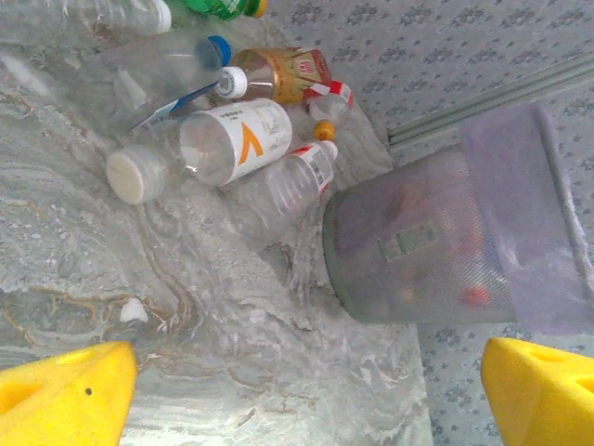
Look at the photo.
- gripper translation to the loose bottles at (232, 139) (centimetres): 6.1 to the left, 0.4 up and 23.3 forward
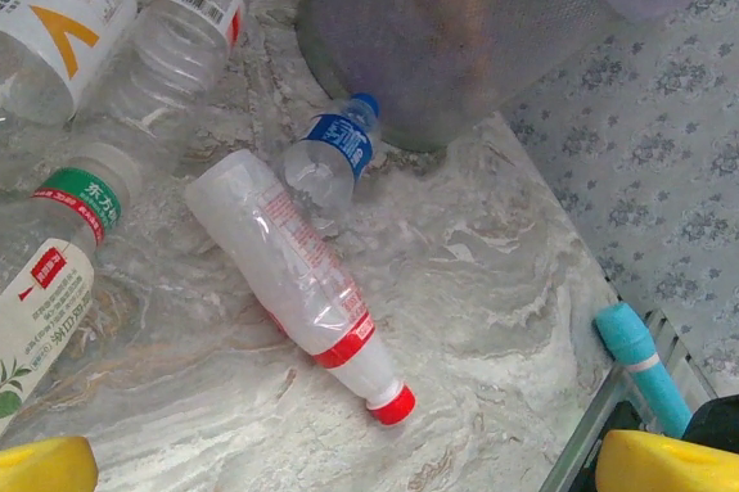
- gripper translation to the bin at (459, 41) (centimetres): 8.6 to the right, 6.6 up and 34.5 forward
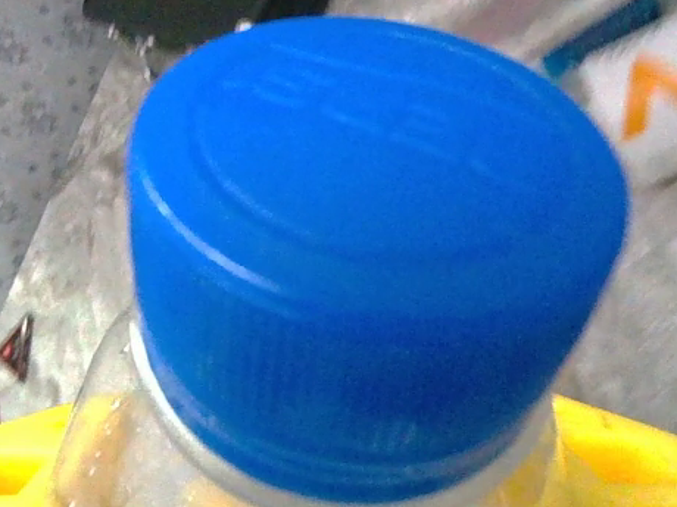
- gripper translation to the blue cap at (371, 240) (centimetres): 0.6 to the right, 4.6 up and 2.5 back
